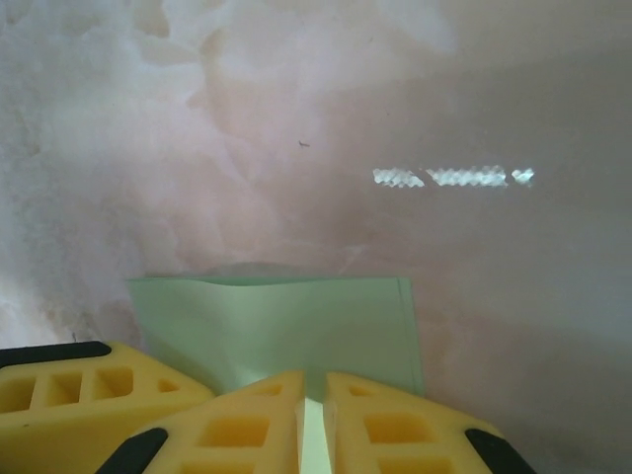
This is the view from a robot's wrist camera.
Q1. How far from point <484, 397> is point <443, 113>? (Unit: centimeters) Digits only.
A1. 5.2

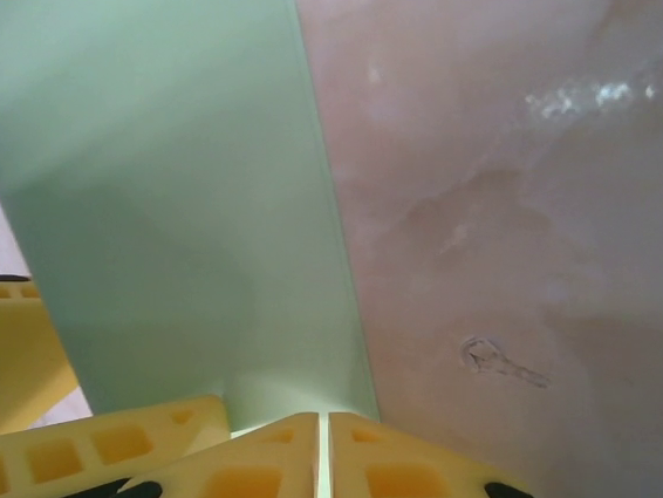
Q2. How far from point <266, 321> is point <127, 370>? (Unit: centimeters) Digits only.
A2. 4.1

